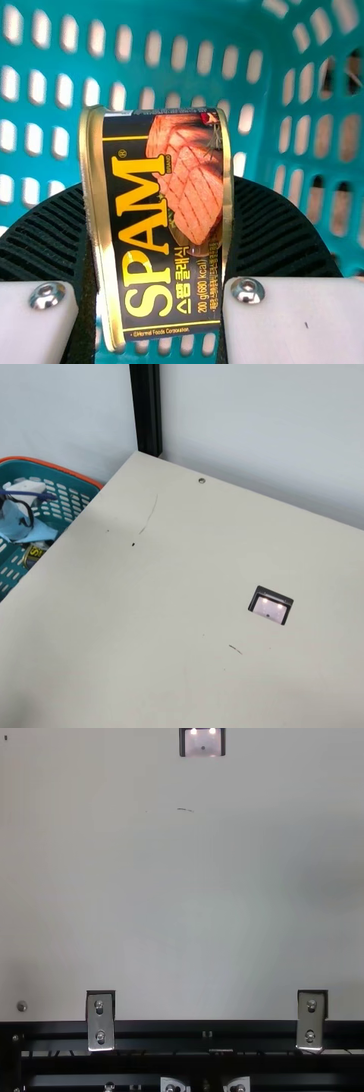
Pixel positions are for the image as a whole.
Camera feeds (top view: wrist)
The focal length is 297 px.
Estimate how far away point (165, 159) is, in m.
0.10
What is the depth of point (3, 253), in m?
0.08
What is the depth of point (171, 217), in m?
0.10
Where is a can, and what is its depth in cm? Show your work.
Location: (166, 258)
Opposite edges: (150, 110), (175, 335)
Apparent size = sqrt((175 - 150)**2 + (335 - 110)**2) = 226 px
True size ~ 8.1 cm
Depth = focal length * true size / apparent size = 297 * 8.1 / 226 = 10.6 cm
